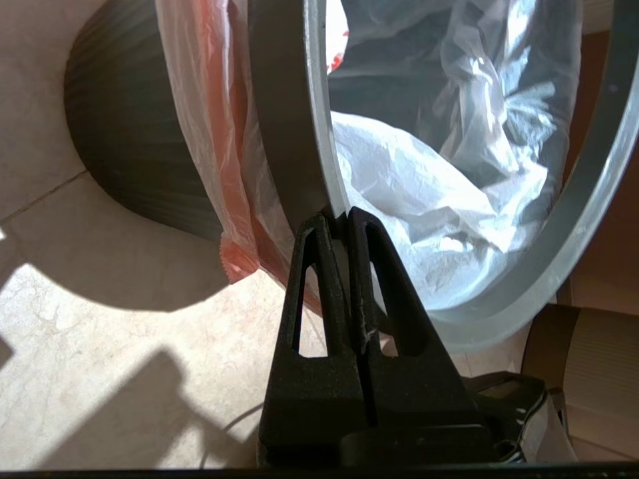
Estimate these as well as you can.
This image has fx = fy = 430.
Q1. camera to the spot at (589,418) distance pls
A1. Depth: 1089 millimetres.

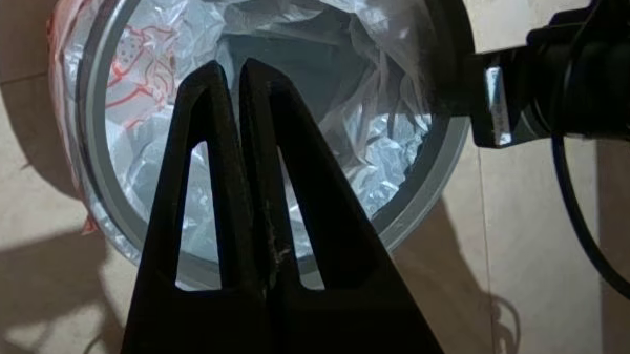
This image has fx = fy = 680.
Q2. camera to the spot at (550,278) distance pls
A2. Depth: 1018 millimetres.

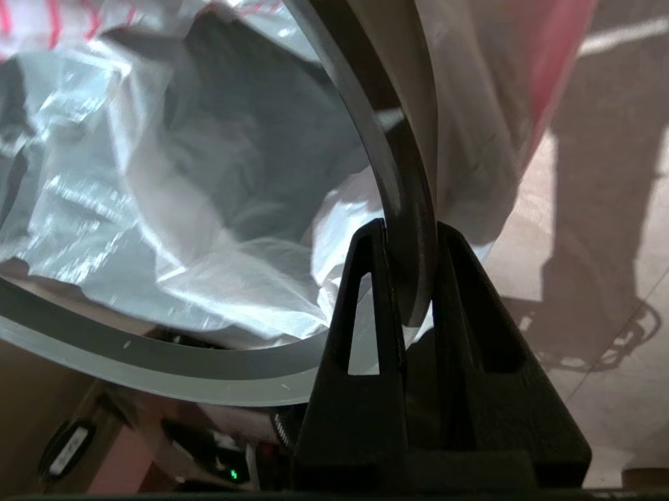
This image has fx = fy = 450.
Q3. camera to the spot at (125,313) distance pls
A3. Depth: 231 millimetres.

